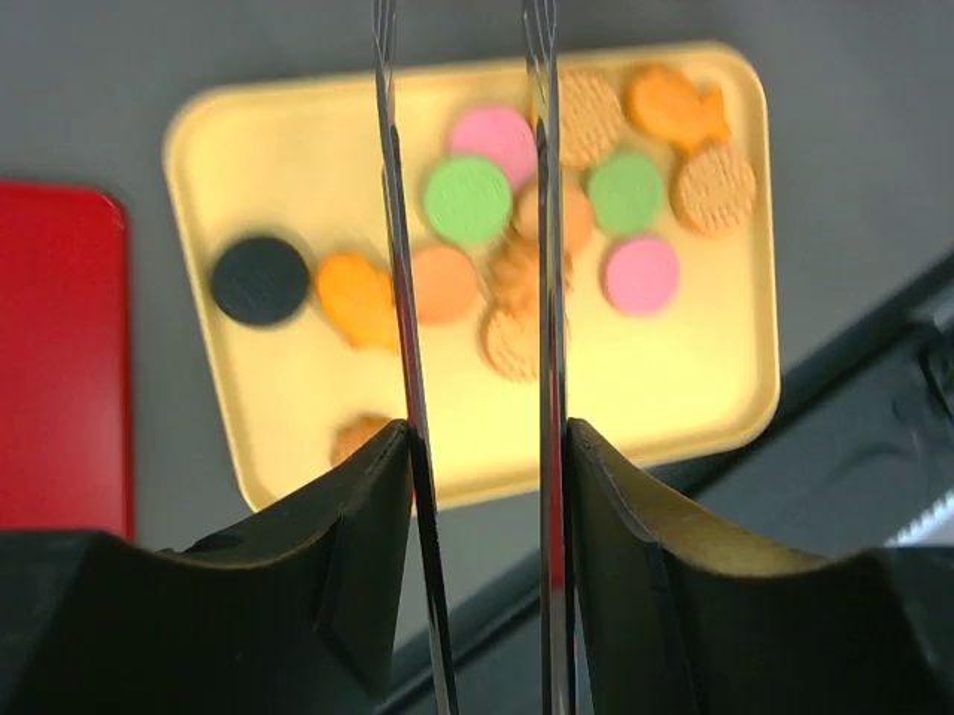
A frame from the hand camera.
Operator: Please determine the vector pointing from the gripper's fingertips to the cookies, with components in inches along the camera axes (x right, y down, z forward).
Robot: (-0.4, -3.9, 5.5)
